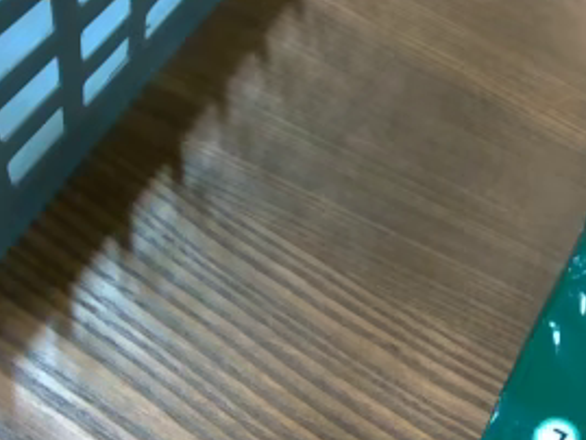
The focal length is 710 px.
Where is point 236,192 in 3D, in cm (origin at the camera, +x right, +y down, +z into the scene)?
(-2.2, -1.1, 29.1)

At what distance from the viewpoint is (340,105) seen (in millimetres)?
321

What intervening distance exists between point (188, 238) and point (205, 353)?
4.8 centimetres

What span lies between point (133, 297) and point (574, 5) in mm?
281

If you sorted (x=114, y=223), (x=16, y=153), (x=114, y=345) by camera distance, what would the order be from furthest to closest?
(x=114, y=223) > (x=114, y=345) > (x=16, y=153)

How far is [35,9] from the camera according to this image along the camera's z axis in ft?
0.63

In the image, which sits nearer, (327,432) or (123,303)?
(327,432)

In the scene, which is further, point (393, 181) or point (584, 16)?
point (584, 16)

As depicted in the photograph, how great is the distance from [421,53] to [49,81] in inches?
7.38

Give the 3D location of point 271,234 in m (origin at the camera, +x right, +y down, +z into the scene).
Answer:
(-0.008, 0.006, 0.283)

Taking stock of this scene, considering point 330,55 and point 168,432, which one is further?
point 330,55

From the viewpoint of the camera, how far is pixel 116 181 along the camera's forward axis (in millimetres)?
289

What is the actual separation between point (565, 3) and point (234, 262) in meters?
0.24

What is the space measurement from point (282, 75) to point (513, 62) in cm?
11.7

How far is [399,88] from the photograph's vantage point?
331mm

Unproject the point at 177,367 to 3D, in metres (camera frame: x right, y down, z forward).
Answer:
(-0.039, 0.051, 0.250)

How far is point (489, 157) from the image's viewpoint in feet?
1.03

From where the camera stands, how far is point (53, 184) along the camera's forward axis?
0.27 metres

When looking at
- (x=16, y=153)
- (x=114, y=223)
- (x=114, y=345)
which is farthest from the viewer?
(x=114, y=223)

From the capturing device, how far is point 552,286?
0.918ft

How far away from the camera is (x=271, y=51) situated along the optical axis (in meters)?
0.34

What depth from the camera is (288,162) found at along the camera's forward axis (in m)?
0.30

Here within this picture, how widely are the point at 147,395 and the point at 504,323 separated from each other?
135mm
